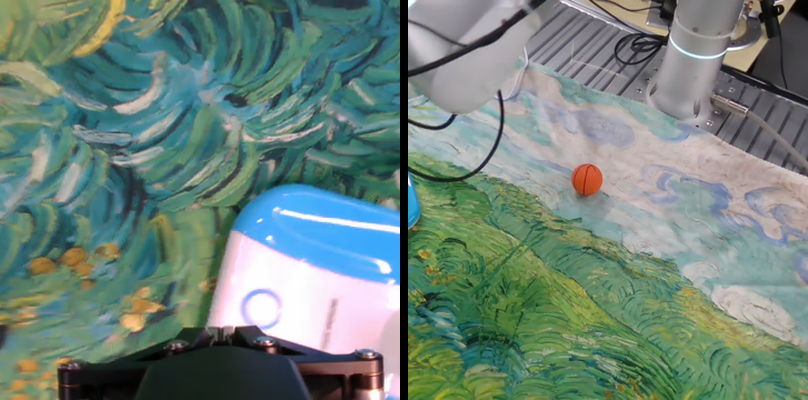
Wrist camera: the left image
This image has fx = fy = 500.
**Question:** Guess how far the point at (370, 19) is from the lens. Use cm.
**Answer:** 35.3 centimeters

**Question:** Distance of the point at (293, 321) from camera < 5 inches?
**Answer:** no

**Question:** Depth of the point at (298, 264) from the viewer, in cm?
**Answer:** 32.3 centimeters

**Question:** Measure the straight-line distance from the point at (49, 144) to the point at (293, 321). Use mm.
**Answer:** 195 millimeters

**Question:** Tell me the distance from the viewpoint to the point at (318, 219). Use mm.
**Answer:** 329 millimeters

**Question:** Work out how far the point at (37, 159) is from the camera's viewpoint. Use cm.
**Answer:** 32.7 centimeters

